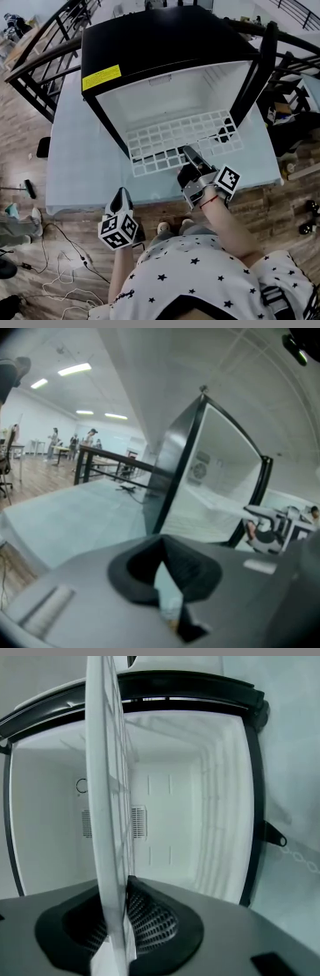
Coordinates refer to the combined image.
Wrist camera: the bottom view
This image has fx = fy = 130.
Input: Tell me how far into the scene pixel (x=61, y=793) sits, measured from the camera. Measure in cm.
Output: Around 28.9 cm.
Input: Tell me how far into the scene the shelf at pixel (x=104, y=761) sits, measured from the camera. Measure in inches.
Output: It's roughly 2.5 in from the lens.
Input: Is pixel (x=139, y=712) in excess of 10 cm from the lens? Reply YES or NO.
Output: YES
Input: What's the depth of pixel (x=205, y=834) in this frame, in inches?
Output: Somewhere near 13.8 in.
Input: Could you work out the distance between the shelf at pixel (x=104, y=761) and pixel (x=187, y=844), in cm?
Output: Just about 37.4 cm.
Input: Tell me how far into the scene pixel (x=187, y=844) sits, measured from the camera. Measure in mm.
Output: Depth: 401 mm.
